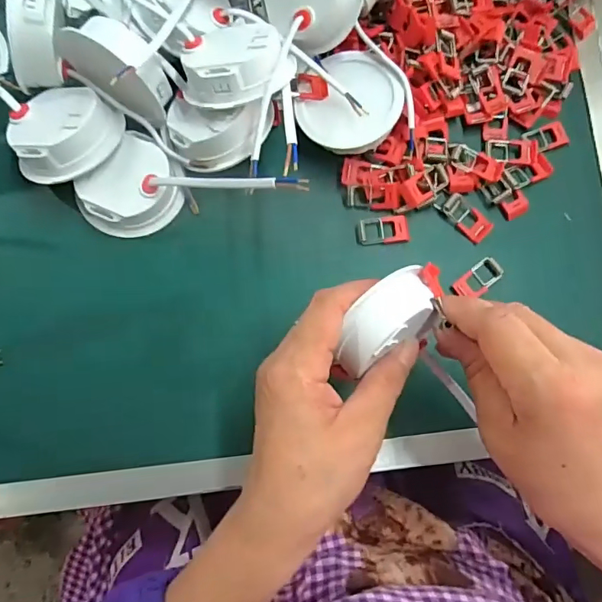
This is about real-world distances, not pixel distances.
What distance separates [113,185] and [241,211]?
8.3cm

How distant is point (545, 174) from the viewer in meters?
0.346

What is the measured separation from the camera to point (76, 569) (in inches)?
17.24

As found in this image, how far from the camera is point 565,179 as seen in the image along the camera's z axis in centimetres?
34.9

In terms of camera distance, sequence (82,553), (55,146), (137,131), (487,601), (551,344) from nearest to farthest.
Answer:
(551,344) < (487,601) < (55,146) < (137,131) < (82,553)

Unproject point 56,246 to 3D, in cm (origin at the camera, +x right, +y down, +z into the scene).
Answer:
(-16.2, -3.7, 34.4)

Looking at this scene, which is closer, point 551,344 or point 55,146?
point 551,344

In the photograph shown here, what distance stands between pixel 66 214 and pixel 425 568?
336mm

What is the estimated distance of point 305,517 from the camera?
221mm

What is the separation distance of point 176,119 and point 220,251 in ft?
0.292

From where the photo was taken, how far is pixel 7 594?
3.392 feet

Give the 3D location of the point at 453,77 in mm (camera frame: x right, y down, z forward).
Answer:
(107, -156, 338)

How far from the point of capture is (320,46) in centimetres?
31.6

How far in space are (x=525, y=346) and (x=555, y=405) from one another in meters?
0.026

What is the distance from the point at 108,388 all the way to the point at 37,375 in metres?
0.047

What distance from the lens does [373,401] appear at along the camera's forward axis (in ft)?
0.778

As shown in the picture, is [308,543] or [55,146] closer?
[308,543]

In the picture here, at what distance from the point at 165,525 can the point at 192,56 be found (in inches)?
13.28

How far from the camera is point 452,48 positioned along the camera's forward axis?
34.5 cm

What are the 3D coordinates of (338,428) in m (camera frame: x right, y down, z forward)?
(0.018, 0.059, 0.227)

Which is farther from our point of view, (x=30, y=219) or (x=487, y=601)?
(x=30, y=219)

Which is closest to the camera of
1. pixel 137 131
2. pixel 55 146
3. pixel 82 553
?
pixel 55 146

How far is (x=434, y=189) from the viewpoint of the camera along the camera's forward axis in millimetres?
341
